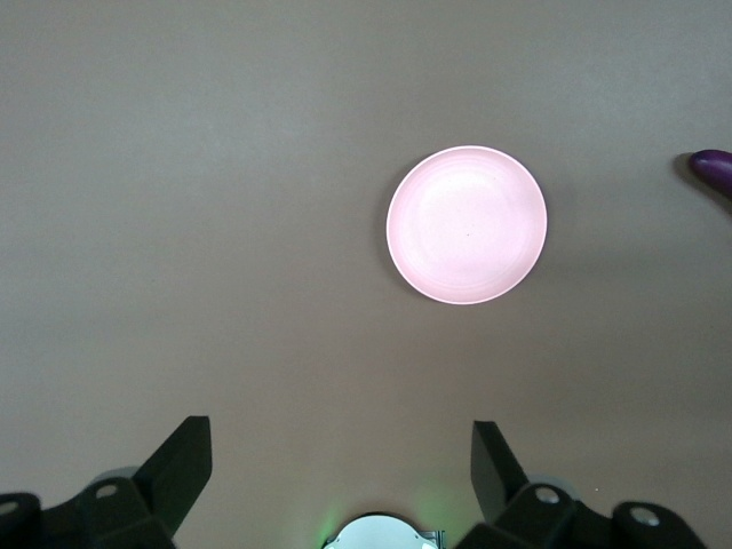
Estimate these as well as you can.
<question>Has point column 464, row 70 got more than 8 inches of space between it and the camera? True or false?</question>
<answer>True.</answer>
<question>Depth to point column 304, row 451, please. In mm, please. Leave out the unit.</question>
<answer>677</answer>
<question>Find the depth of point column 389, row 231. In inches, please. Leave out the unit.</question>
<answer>22.1</answer>
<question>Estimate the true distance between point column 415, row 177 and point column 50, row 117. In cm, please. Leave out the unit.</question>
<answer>46.8</answer>
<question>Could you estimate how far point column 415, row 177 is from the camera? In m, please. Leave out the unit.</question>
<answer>0.547</answer>
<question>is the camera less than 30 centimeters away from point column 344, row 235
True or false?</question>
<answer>False.</answer>
